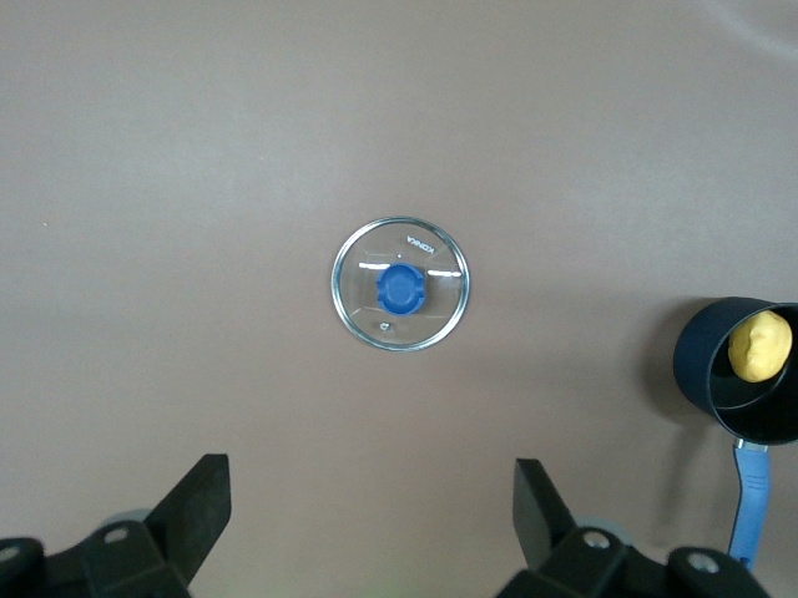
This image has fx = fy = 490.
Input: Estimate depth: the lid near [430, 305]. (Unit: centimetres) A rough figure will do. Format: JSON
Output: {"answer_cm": 62}
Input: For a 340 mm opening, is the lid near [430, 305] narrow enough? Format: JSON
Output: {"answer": true}
